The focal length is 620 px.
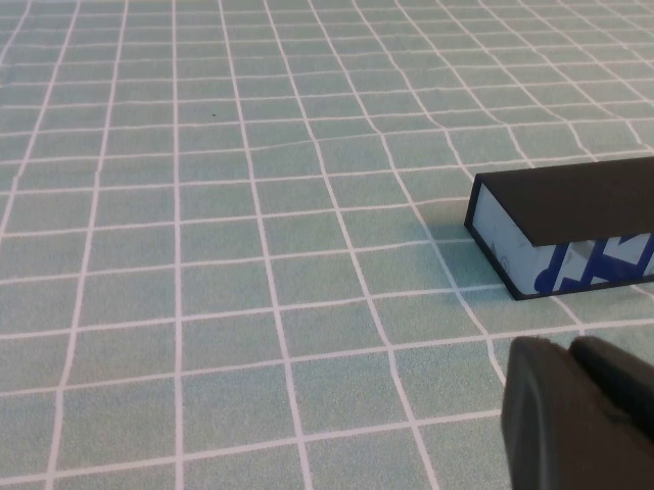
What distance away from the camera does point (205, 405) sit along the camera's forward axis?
0.266 meters

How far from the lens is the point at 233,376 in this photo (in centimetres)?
27.9

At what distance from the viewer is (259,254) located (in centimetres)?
34.5

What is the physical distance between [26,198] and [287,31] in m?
0.334

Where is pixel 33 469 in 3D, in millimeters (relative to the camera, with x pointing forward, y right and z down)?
(242, -113, 84)

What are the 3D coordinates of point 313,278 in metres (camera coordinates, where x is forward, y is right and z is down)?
(0.331, -0.005, 0.013)

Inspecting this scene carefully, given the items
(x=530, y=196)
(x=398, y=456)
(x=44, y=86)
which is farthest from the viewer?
(x=44, y=86)

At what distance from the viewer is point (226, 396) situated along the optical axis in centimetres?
27.0

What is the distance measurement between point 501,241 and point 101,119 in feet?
1.000

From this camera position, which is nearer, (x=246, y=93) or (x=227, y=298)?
(x=227, y=298)

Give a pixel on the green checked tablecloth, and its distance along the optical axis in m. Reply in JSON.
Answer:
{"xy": [225, 286], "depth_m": 0.325}

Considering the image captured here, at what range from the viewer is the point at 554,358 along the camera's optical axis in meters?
0.099

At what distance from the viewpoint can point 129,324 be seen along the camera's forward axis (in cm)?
30.2

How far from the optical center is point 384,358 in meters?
0.289

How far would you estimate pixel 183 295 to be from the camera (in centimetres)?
31.8

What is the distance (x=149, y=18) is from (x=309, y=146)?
29.9 centimetres

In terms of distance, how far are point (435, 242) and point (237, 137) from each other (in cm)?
17.5

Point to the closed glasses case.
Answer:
(571, 228)

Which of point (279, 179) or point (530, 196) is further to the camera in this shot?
point (279, 179)
